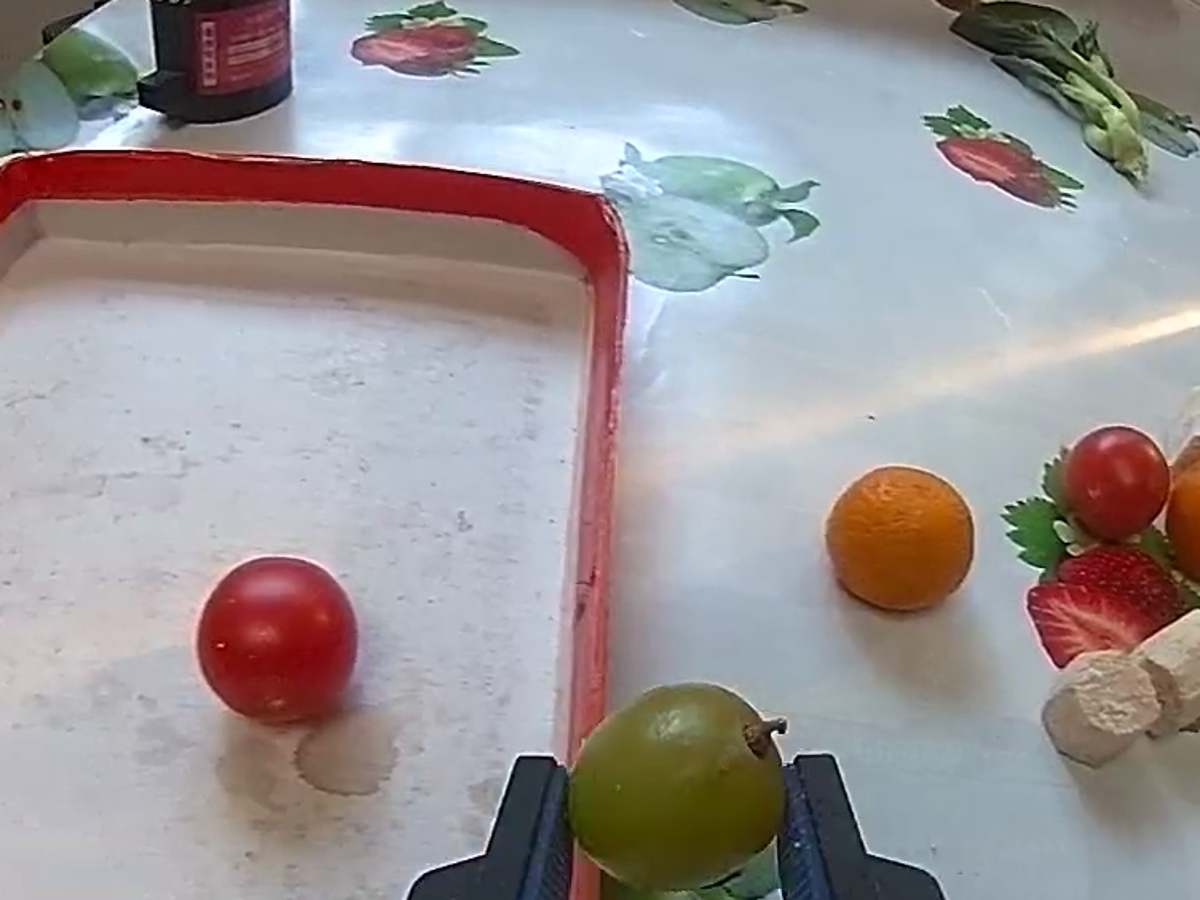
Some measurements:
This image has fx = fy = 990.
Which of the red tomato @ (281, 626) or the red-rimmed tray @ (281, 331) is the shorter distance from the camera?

The red tomato

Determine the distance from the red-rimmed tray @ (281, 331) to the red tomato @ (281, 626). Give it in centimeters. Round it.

12 cm

